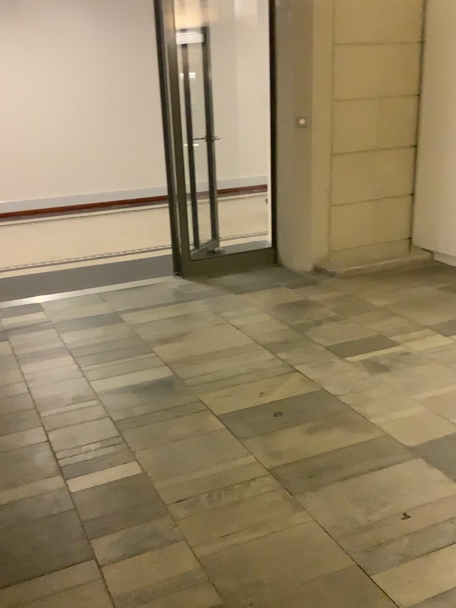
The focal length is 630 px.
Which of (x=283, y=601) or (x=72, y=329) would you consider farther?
(x=72, y=329)

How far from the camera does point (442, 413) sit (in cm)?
292

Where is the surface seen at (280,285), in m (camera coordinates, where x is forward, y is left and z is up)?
(4.95, -0.41, 0.15)

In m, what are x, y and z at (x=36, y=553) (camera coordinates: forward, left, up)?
(2.11, 0.65, -0.85)

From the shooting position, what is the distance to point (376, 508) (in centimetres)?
229

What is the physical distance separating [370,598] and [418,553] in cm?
27

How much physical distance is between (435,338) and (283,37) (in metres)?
2.75

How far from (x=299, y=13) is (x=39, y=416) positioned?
11.7 feet

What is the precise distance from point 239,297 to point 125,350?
1203 millimetres

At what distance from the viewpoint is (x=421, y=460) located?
8.42ft

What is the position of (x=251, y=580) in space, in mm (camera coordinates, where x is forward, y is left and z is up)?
(1961, -72, -865)

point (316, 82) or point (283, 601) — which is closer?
point (283, 601)

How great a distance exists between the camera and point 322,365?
3.49m

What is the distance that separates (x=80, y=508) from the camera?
2.33m

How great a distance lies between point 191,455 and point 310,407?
68 cm

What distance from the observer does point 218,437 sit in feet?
9.22

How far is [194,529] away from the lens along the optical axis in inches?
86.7

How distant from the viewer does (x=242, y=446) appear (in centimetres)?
273

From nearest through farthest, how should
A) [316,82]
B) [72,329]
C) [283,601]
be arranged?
[283,601] < [72,329] < [316,82]

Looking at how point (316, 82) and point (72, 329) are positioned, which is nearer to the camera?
point (72, 329)

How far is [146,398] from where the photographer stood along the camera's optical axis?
125 inches

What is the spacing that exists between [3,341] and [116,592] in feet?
7.96

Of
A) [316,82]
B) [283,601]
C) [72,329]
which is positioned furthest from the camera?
[316,82]
